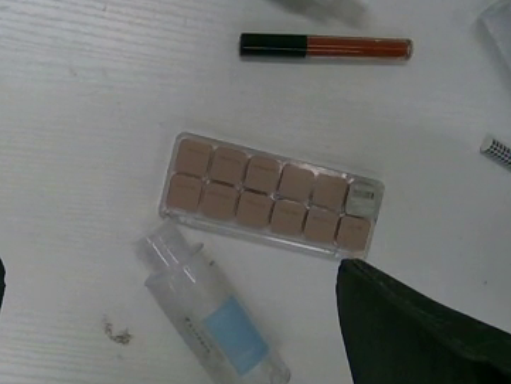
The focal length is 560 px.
1. If the goal is alignment with the blue label, is the correct sideways move for the gripper right or left?
right
2. Looking at this photo, which direction (right or left) should the gripper shift to avoid the brown palette?
left
3. fingertips short of the blue label after moving the gripper 0.03 m forward?
yes
4. To place the brown palette at the blue label, would a person move it down or up in the picture?
down
5. Would the fingertips overshoot the level of the brown palette were the gripper moved 0.2 m forward along its axis?
yes
